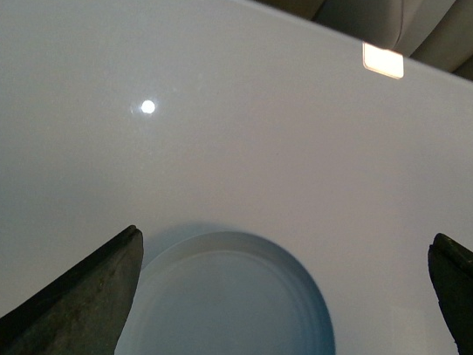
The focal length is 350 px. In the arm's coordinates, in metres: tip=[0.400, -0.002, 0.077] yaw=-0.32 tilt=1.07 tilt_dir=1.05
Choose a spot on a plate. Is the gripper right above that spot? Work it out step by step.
Plate: at (224, 302)
Spot straight below the gripper: (164, 318)
Gap right in the picture ≈ 0.052 m
Gap up in the picture ≈ 0.016 m
Picture right, in the arm's axes = (cos(yaw), sin(yaw)) = (cos(-0.32), sin(-0.32)) = (0.949, -0.315)
Picture up, in the arm's axes = (-sin(yaw), cos(yaw)) = (0.315, 0.949)
Move = gap right × picture right + gap up × picture up = 0.052 × (0.949, -0.315) + 0.016 × (0.315, 0.949) = (0.054, -0.001) m
Goal = tip + move = (0.400, -0.002) + (0.054, -0.001) = (0.454, -0.003) m
Distance to move = √(0.054² + (-0.001)²) = 0.054 m
Lined up (within 0.02 m)? 0.054 ≥ 0.02, so no
